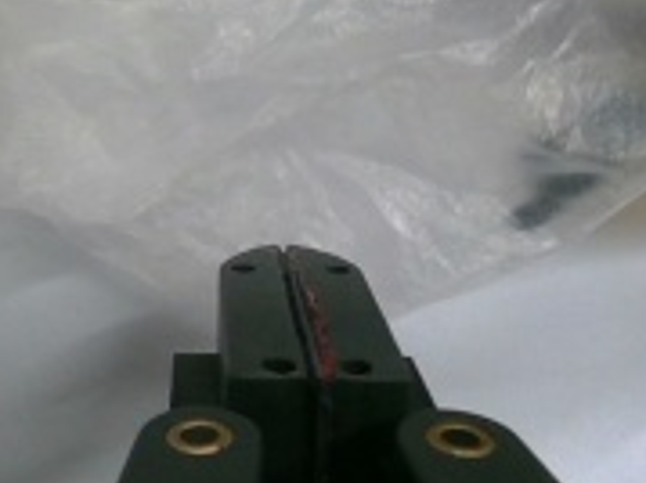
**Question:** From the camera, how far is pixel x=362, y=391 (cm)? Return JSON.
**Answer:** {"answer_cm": 8.1}

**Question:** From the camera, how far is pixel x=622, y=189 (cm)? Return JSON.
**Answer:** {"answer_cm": 20.9}

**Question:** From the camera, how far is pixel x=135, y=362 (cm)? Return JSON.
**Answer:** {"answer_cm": 16.2}

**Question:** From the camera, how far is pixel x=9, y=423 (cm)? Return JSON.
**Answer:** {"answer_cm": 14.4}

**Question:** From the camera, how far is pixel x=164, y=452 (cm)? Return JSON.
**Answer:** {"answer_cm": 6.8}

